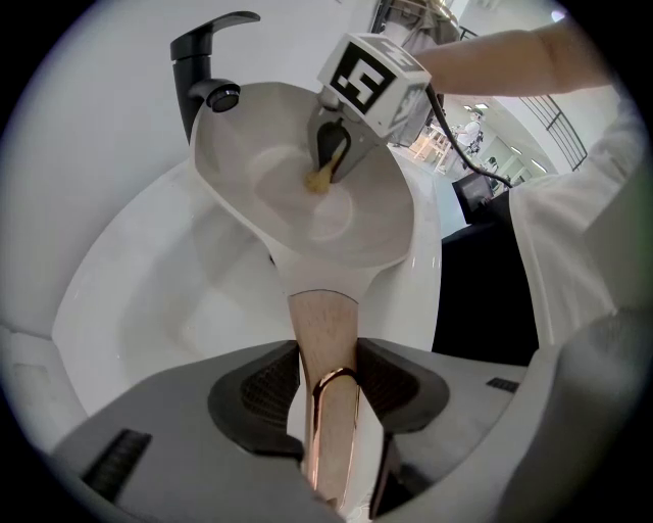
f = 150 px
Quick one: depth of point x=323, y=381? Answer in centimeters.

roughly 7.7 centimeters

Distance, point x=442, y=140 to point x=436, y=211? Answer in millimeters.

roughly 1558 millimeters

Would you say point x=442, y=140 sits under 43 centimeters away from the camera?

no

